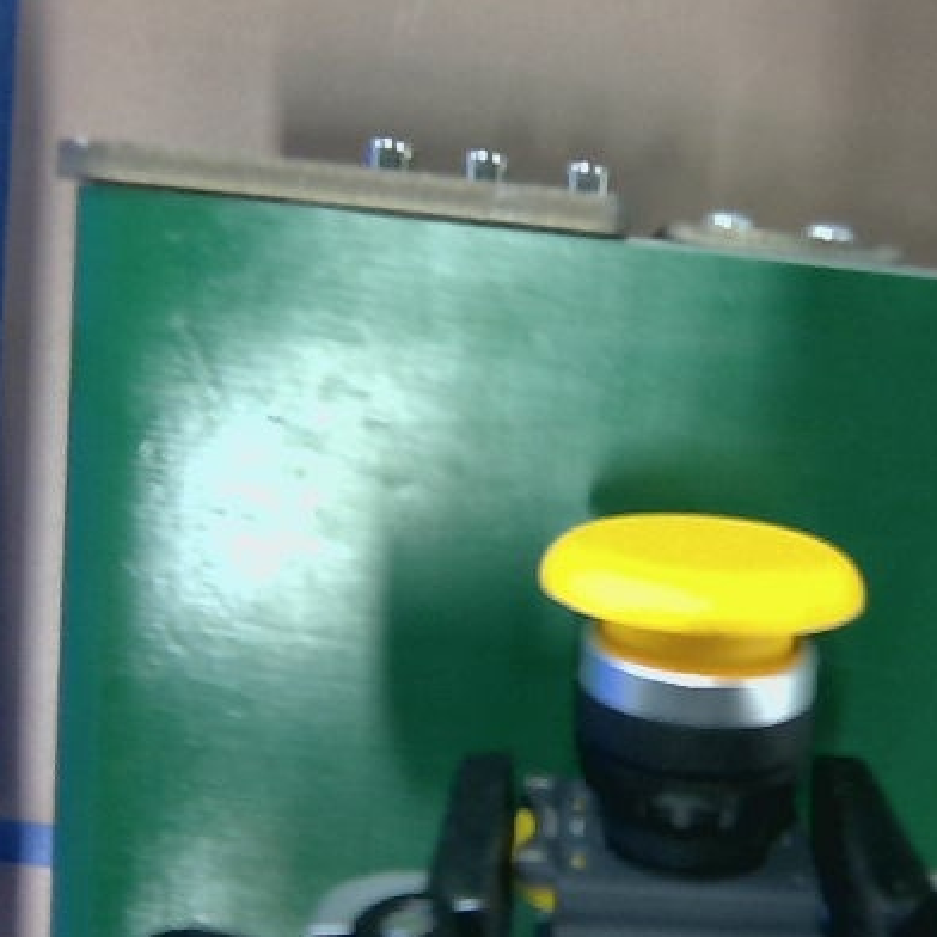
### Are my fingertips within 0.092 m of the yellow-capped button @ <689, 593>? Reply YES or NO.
YES.

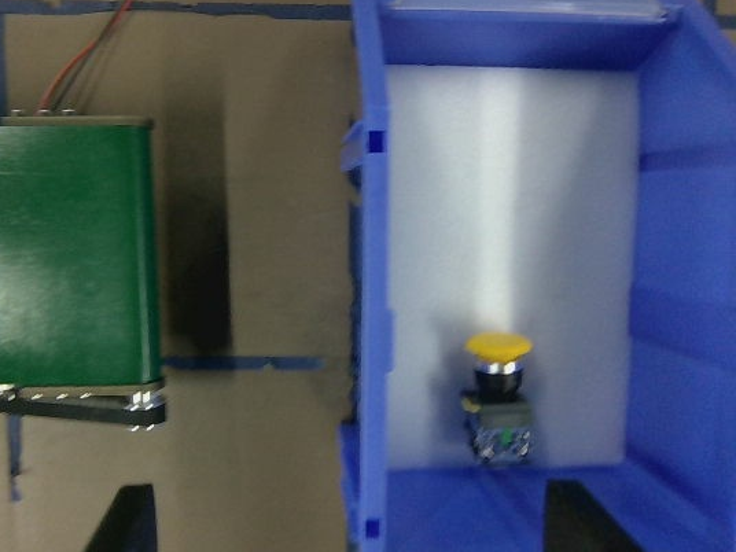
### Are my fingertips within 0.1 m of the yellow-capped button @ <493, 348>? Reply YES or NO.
NO.

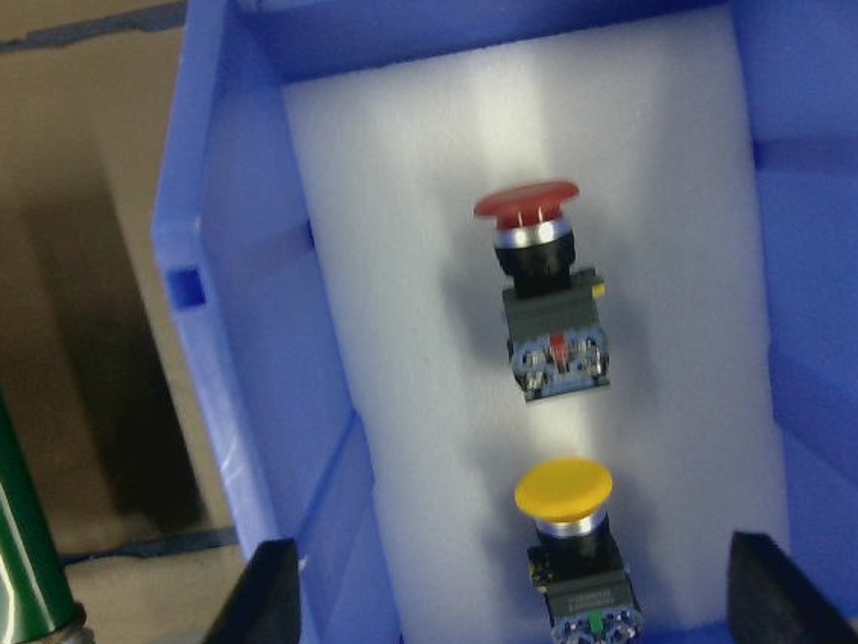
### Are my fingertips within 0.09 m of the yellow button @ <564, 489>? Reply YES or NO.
NO.

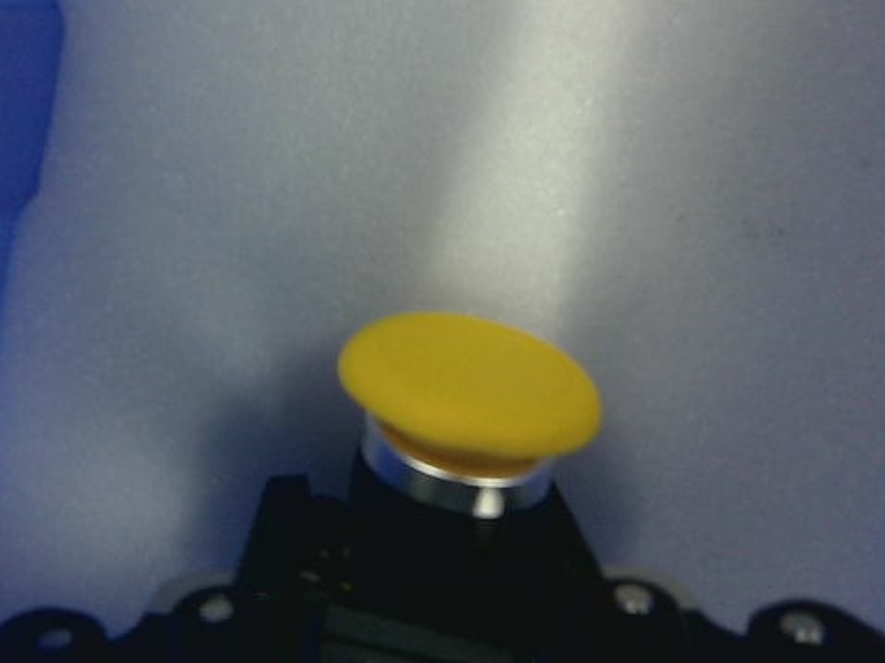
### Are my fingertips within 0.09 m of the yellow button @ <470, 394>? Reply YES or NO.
YES.

